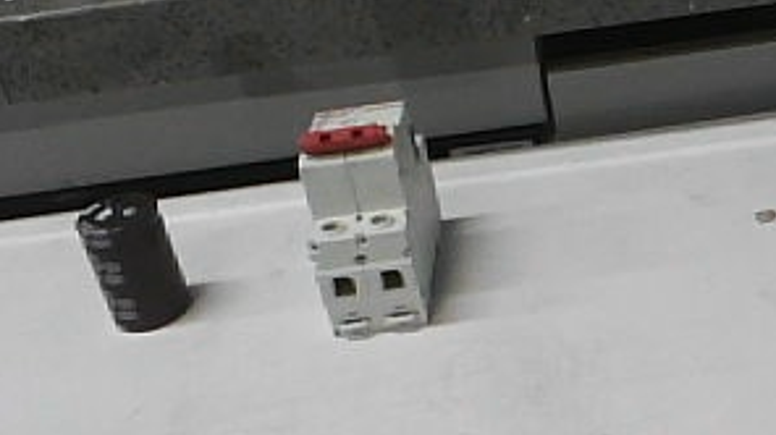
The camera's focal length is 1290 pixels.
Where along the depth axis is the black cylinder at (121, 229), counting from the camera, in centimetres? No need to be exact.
48 centimetres
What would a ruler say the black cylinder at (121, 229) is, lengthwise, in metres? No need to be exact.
0.05 metres
